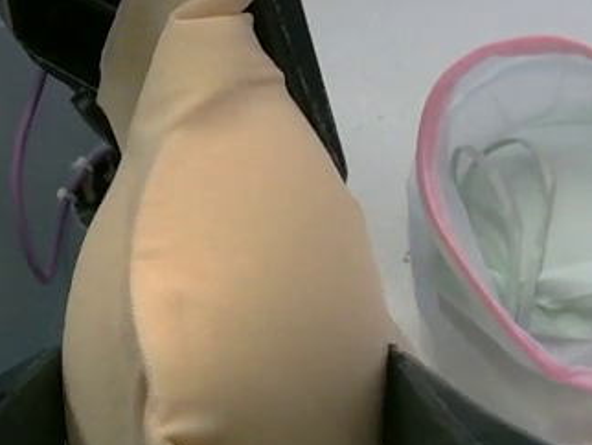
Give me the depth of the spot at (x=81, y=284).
about 11.9 centimeters

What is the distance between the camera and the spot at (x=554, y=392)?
about 40.5 centimeters

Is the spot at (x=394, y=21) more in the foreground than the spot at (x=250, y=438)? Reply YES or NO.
NO

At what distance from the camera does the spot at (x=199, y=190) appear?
about 11.4 centimeters

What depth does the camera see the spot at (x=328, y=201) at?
about 12.5 centimeters

